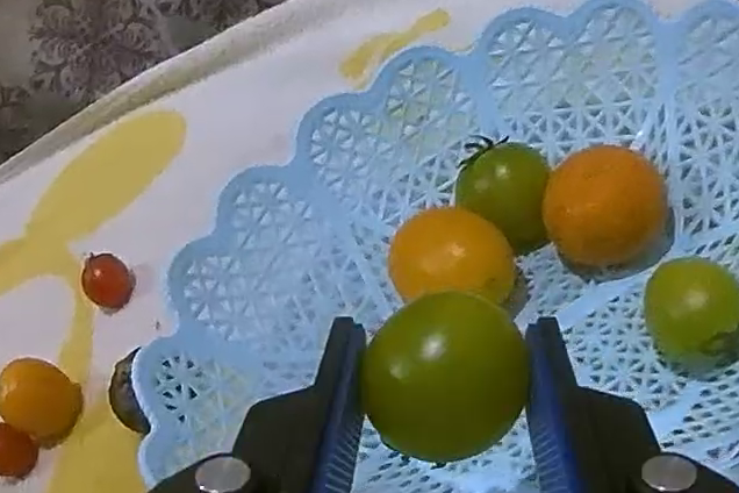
**Where is the green tomato at (449,368) relative to the red cherry tomato at (4,452) in the image, left or right?**
right

**Is the width of the green tomato at (449,368) too great for fingers that open to 1.7 cm? Write 1 for yes and 0 for no.**
1

**Pick the red cherry tomato at (4,452) as your reference: is the orange at (604,200) to the left or to the right in the frame?**
right

